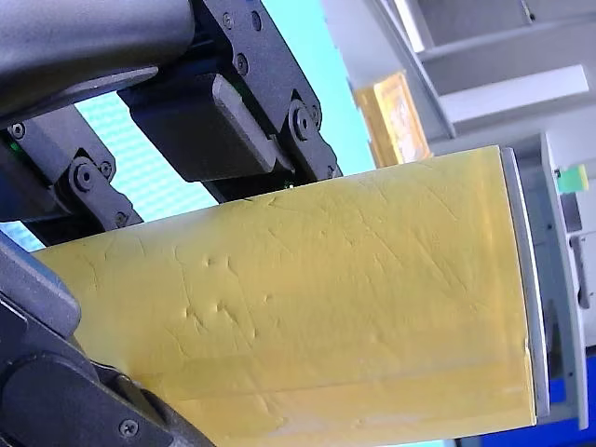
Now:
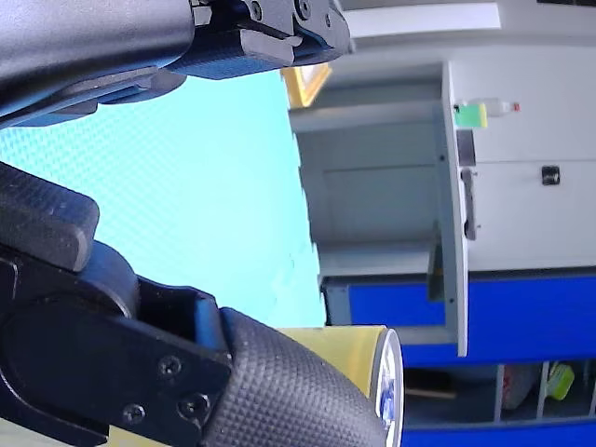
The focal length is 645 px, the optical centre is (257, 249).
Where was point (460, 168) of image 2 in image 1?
[568, 234]
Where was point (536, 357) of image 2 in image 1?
out of view
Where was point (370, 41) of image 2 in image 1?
[469, 122]
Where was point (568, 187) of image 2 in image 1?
out of view
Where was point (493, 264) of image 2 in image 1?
out of view
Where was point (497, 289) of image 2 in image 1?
out of view
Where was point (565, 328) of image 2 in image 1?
out of view
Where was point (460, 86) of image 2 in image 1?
[559, 151]
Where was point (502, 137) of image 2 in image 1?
out of view
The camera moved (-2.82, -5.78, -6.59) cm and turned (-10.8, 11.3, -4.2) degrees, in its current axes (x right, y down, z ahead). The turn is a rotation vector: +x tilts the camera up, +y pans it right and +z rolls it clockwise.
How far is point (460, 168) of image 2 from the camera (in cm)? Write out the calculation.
In image 1: (568, 234)
Lens distortion: too large to triangulate
Depth ≈ 165.2 cm
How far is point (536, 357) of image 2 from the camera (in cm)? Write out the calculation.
In image 1: out of view, so can't triangulate
Depth ≈ 222.0 cm
